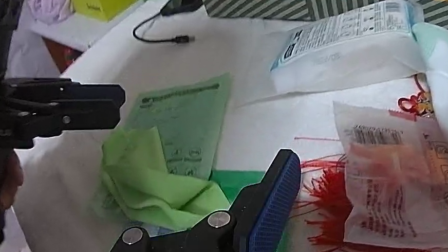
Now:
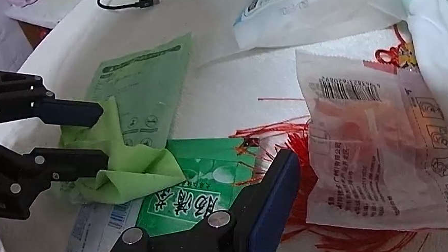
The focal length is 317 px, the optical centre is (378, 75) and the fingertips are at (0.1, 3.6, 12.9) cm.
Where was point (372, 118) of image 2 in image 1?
[396, 159]
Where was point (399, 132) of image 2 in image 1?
[418, 171]
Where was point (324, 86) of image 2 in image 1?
[358, 132]
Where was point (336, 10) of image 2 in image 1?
[364, 61]
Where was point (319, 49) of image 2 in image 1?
[350, 97]
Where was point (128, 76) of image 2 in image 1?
[168, 109]
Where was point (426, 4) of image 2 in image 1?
[443, 60]
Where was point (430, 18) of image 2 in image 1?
[446, 72]
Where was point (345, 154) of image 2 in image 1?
[375, 189]
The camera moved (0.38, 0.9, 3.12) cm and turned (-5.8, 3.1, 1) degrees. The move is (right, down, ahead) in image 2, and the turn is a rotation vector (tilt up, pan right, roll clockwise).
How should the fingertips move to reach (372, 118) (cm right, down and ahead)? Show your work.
In image 1: (396, 159)
Lens distortion: small
Corrected for the turn = (396, 159) rotated by (5.8, -3.1, -1) degrees = (380, 125)
Shift in x = 380 - 372 = 8 px, too small to triangulate
Depth by eye ≈ 13.7 cm
Right of the camera = (x - centre x) × depth / focal length = (372 - 378) × 13.7 / 317 = -0.3 cm
Down from the camera = (y - centre y) × depth / focal length = (118 - 75) × 13.7 / 317 = 1.9 cm
From the fingertips = (right, down, depth) - fingertips = (-0.3, 1.9, 13.7) - (0.1, 3.6, 12.9) = (-0.4, -1.7, 0.8) cm
Would the fingertips close on that exact spot? maybe
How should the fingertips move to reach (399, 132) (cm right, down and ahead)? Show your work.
In image 1: (418, 171)
Lens distortion: small
Corrected for the turn = (418, 171) rotated by (5.8, -3.1, -1) degrees = (401, 136)
Shift in y = 136 - 132 = 4 px, too small to triangulate
Depth by eye ≈ 13.7 cm
Right of the camera = (x - centre x) × depth / focal length = (399 - 378) × 13.7 / 317 = 0.9 cm
Down from the camera = (y - centre y) × depth / focal length = (132 - 75) × 13.7 / 317 = 2.5 cm
From the fingertips = (right, down, depth) - fingertips = (0.9, 2.5, 13.7) - (0.1, 3.6, 12.9) = (0.8, -1.1, 0.8) cm
Would the fingertips close on that exact spot? maybe
